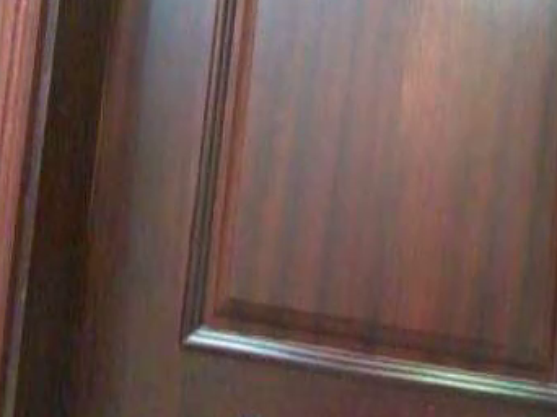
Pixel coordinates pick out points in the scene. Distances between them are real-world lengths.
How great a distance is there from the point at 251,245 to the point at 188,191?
3.18 inches

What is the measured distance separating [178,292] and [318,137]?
0.636 feet

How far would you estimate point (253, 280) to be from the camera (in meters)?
0.577

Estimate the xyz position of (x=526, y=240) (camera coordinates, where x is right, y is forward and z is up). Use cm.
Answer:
(26.6, 53.9, -2.5)

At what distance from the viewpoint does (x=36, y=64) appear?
52.4 cm

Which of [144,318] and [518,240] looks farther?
[144,318]

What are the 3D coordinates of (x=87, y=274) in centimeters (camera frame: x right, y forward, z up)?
(-19.9, 59.8, -5.4)

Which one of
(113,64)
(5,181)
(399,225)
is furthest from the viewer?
(113,64)

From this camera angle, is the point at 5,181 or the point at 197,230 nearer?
the point at 5,181

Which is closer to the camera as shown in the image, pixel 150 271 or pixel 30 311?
pixel 30 311

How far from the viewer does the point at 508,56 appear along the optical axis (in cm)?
56.1

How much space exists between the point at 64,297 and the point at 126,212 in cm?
8.8

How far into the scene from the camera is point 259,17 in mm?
605

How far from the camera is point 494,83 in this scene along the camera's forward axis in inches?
22.07

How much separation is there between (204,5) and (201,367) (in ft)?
0.964

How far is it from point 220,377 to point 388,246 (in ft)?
0.674

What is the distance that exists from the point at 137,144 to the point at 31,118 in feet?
0.364

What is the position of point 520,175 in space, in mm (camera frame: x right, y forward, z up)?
(261, 547, 28)

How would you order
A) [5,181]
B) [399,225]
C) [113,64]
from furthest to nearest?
1. [113,64]
2. [399,225]
3. [5,181]

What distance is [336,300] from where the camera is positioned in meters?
0.562

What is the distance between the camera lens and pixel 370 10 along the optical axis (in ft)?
1.931

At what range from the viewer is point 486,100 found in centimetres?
56.0

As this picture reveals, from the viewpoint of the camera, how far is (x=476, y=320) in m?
0.538
